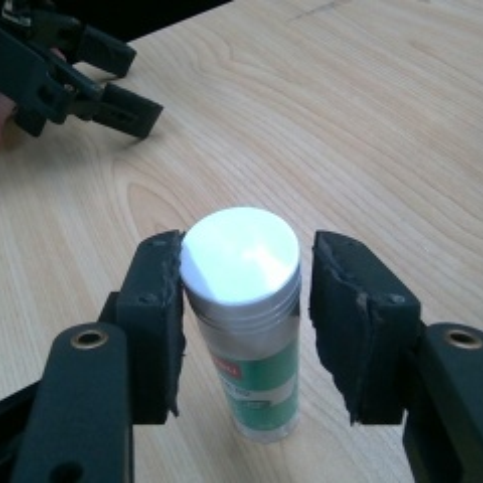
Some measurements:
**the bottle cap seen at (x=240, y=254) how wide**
23 millimetres.

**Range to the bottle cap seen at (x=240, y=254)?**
90 millimetres.

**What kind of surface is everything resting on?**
A light wood-grain tabletop

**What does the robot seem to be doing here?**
It seems to be about to grasp, or to have just released, a green and white tube standing between its gripper fingers.

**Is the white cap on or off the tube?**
The white cap is on the tube.

